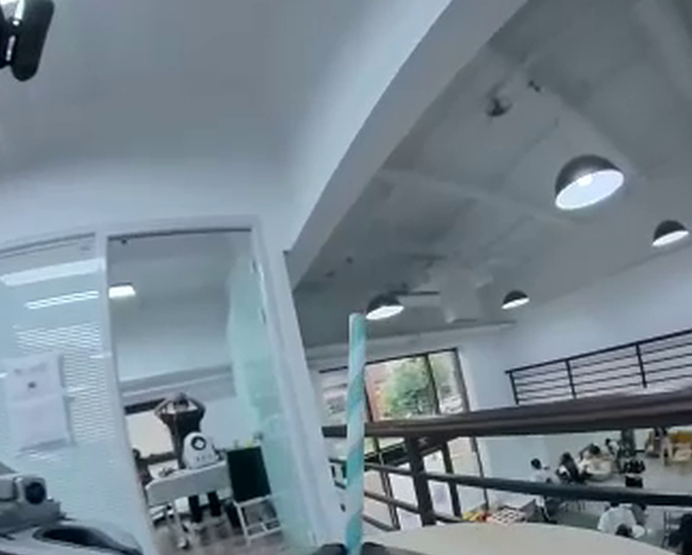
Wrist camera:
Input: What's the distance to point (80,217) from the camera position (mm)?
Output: 1775
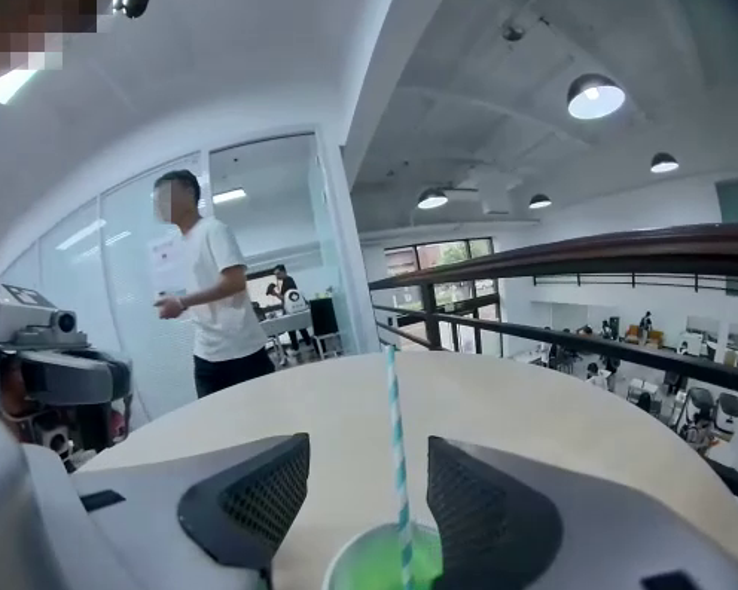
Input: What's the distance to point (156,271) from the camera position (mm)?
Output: 1415
